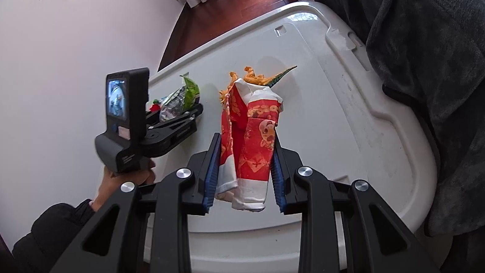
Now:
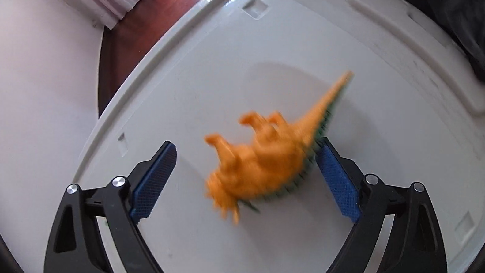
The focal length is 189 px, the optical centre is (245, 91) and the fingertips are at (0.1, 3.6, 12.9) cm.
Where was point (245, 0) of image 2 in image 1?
[278, 25]
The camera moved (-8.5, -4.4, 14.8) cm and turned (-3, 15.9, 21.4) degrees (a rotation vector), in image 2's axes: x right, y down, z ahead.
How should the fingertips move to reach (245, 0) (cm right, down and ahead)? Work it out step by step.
Match in image 1: (278, 25)
Lens distortion: small
Corrected for the turn = (278, 25) rotated by (3, -15.9, -21.4) degrees = (197, 15)
Parallax in x = 197 - 245 = -48 px
Pixels from centre = 197 - 245 = -48 px
Depth = (focal length · move right - pixels from centre · move ahead) / parallax = (189 · (-8.5) - (-48) · 14.8) / (-48) = (-1606.5 - (-710.4)) / (-48) = -896.1 / (-48) = 18.7 cm
Right of the camera ≈ 0.0 cm
Down from the camera ≈ -9.8 cm
Offset = (right, down, depth) - fingertips = (0.0, -9.8, 18.7) - (0.1, 3.6, 12.9) = (-0.1, -13.4, 5.8) cm
If I closed now, would that point be between the fingertips? no
